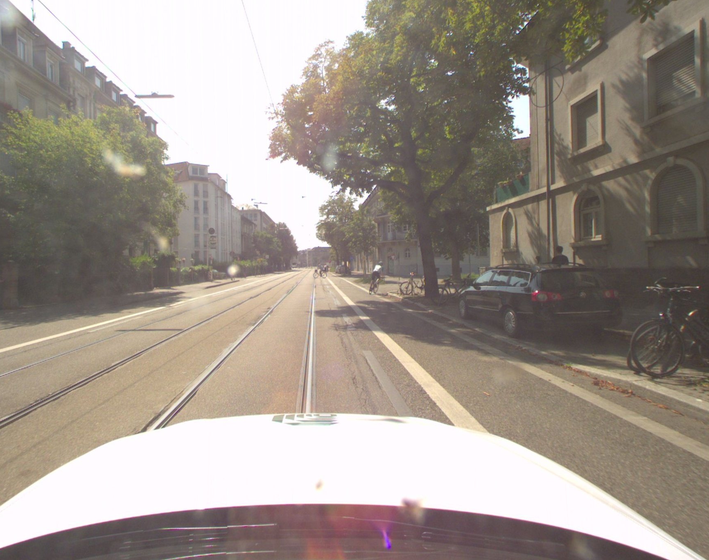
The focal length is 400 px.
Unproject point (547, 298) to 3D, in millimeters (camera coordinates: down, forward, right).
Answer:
(317, 7957, 3466)

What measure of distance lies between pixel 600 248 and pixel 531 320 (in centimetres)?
703

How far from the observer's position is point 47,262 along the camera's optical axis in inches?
680

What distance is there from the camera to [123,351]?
6724 mm

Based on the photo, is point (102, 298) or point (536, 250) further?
point (102, 298)

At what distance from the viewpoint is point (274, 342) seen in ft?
25.6

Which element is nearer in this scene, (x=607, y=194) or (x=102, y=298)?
(x=607, y=194)

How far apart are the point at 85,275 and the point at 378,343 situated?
17.1 meters

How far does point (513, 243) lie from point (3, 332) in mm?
19154

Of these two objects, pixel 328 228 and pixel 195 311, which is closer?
pixel 195 311

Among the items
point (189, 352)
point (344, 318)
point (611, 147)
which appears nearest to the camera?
point (189, 352)

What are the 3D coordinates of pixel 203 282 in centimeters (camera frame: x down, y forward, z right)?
(26, 3735, -1503)

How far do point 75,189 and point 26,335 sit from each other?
10599 mm

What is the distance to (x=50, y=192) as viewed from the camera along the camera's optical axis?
1528 cm

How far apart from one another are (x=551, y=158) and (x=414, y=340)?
1130 centimetres

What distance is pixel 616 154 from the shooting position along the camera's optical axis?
41.8 ft

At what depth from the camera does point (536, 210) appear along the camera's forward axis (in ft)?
55.9

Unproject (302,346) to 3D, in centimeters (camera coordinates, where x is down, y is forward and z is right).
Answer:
(123, 741, -103)

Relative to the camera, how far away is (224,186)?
248 ft

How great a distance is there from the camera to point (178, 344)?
24.3ft

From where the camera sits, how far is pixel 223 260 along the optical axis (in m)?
70.2

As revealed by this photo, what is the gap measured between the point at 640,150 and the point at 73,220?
2122 cm

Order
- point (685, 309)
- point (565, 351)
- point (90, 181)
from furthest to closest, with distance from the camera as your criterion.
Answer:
point (90, 181), point (565, 351), point (685, 309)
